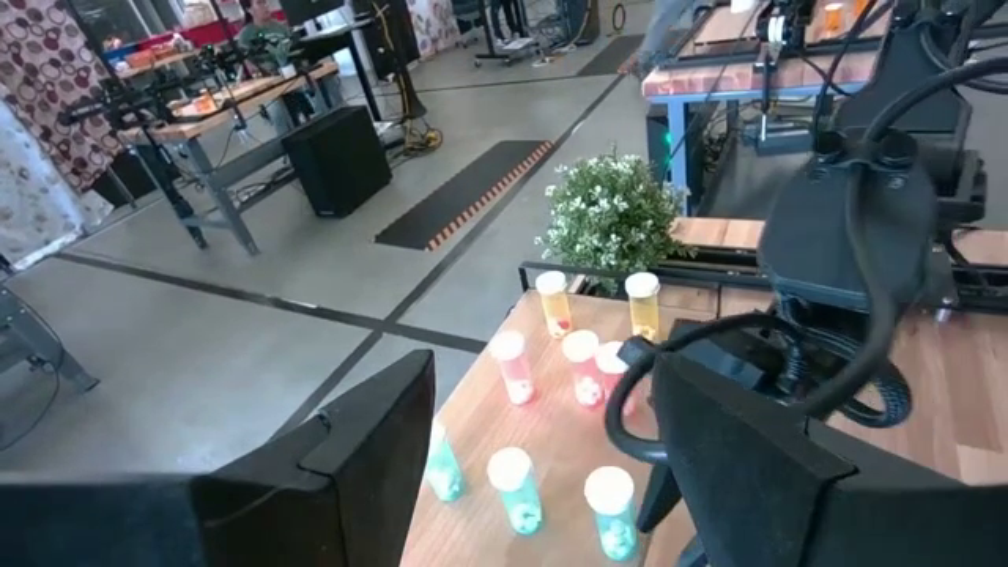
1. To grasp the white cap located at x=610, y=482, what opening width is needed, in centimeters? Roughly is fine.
3 centimeters
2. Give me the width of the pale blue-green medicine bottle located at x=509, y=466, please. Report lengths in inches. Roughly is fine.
1 inch
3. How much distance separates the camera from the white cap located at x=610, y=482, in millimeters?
288 millimeters
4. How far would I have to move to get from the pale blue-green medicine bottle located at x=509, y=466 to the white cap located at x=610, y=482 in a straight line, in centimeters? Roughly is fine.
6 centimeters
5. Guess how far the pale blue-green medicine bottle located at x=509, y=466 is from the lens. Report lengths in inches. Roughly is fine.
12 inches
